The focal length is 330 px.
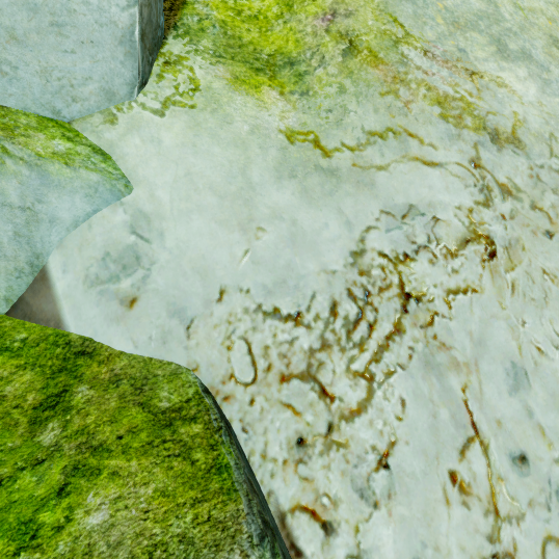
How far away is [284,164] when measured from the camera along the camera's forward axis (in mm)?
2107

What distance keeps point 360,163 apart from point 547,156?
1.41m

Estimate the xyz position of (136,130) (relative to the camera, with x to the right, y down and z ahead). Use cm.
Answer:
(-85, -89, 192)

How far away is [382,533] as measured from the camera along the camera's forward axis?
174 cm

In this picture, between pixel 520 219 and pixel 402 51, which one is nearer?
pixel 520 219

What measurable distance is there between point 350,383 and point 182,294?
1052 millimetres

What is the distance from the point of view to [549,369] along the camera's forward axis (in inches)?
82.0

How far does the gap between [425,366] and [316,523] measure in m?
1.00

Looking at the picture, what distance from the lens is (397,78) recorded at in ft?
7.70

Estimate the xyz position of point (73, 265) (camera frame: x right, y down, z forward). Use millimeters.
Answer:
(-1112, -80, 1775)

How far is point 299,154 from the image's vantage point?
216 centimetres

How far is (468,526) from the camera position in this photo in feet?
5.97

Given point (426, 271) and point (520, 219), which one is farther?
point (520, 219)

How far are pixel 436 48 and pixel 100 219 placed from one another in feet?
8.97

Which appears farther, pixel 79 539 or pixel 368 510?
pixel 368 510

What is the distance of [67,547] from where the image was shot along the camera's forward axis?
1.16 metres

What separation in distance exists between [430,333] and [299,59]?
2.07 meters

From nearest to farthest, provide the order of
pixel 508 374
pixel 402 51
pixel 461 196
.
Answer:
pixel 508 374 < pixel 461 196 < pixel 402 51

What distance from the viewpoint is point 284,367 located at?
184cm

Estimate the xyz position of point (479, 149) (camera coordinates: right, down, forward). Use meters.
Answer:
(1.41, -0.93, 2.33)

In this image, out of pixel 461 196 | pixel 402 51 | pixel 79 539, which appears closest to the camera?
pixel 79 539

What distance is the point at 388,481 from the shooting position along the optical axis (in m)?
1.79

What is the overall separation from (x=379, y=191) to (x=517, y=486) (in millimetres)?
1873
